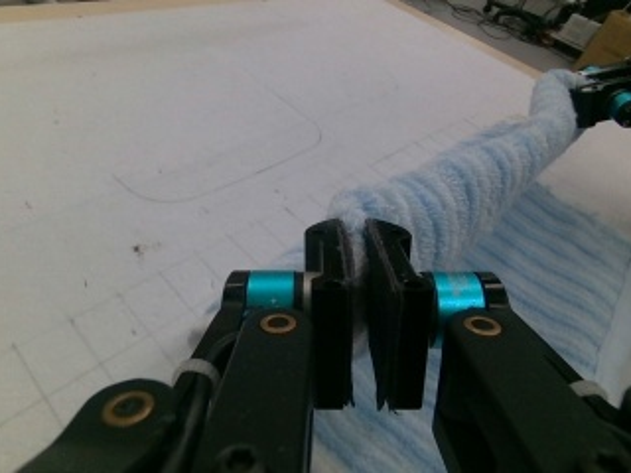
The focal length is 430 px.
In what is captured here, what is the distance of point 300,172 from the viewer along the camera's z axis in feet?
0.87

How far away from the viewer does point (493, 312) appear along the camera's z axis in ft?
0.24

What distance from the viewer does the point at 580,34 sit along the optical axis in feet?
9.70

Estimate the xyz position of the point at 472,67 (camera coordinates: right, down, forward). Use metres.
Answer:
(0.179, -0.193, 0.489)

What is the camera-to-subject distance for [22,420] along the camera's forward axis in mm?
136

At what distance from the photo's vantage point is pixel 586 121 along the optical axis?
0.25m

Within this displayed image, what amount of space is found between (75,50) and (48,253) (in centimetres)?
19.9

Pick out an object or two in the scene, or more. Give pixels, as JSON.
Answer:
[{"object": "terry fabric", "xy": [444, 202]}]

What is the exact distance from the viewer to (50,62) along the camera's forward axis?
11.31 inches

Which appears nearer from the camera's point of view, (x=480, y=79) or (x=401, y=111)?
(x=401, y=111)

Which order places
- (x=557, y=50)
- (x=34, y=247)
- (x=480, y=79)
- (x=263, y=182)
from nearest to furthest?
(x=34, y=247)
(x=263, y=182)
(x=480, y=79)
(x=557, y=50)

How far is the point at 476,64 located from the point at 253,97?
0.32m

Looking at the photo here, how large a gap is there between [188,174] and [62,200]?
0.212 feet

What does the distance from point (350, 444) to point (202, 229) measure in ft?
0.39

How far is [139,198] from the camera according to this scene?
0.712 feet

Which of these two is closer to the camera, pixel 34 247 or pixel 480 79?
pixel 34 247

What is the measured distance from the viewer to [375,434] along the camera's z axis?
0.16 m

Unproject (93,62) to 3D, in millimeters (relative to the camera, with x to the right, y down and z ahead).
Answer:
(-159, -125, 301)
